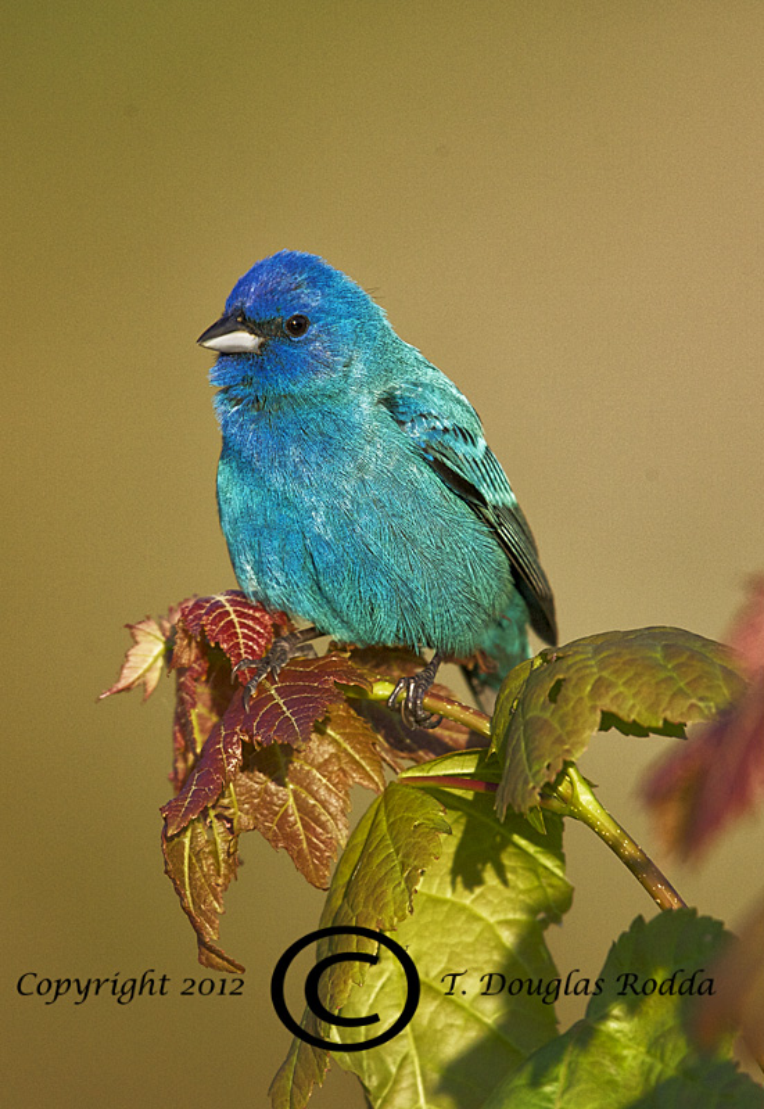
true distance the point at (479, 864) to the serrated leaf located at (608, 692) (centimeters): 6
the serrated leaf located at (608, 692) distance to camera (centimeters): 32
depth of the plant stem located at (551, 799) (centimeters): 33
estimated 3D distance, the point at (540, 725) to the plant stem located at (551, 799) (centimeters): 2
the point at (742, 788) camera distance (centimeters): 26
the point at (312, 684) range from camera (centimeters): 37
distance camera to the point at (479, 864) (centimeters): 36
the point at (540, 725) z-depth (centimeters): 32
